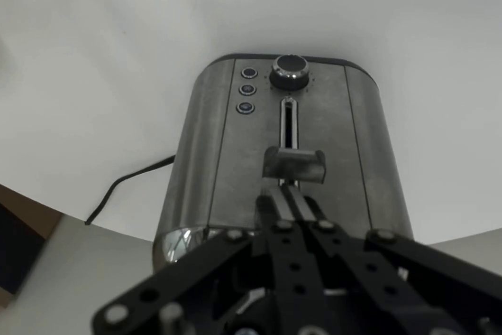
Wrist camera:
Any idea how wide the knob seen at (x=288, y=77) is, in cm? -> I'd put it at 2.6 cm.
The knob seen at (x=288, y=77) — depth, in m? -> About 0.241 m.
